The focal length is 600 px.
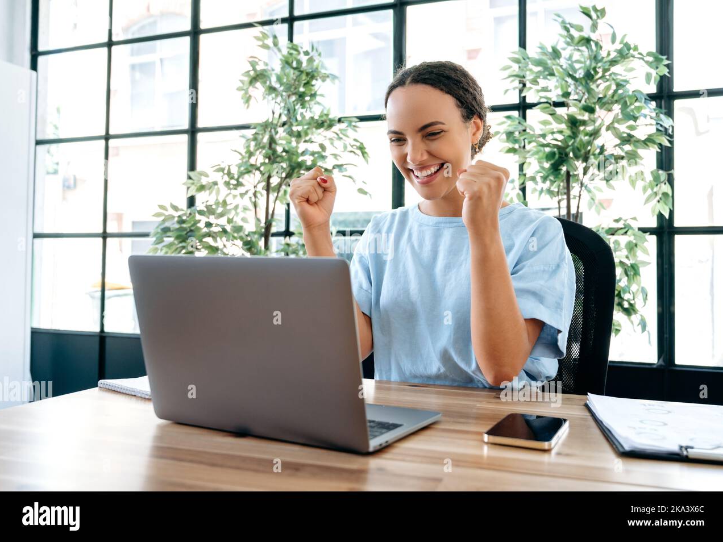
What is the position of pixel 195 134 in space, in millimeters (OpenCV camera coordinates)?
(-984, -811, 3542)

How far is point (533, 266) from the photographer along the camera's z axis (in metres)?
1.24

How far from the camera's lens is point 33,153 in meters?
3.43

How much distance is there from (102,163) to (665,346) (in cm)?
338

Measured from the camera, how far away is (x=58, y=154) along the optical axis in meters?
3.94

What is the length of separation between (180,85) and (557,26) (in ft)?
7.19

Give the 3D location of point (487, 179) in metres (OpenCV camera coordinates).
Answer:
(0.23, -0.17, 1.10)

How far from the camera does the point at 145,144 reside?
3693 mm

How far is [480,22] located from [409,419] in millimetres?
2594

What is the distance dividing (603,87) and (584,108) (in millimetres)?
251

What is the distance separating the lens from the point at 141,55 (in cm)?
376

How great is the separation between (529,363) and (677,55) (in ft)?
6.60

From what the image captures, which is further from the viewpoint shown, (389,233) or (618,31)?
(618,31)

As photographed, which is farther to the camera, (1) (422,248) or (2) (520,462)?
(1) (422,248)

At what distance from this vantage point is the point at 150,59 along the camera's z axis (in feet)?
12.2

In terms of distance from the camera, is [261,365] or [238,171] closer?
[261,365]

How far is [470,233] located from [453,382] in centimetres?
37

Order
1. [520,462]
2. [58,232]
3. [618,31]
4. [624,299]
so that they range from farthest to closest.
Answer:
[58,232] > [618,31] > [624,299] > [520,462]

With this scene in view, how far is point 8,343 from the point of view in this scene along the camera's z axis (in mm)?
3242

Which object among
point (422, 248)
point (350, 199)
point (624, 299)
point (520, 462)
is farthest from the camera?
point (350, 199)

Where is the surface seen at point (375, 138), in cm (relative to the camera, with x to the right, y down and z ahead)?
(8, -70, 314)

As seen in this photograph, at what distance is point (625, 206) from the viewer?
104 inches

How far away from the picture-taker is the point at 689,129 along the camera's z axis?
2.57 meters
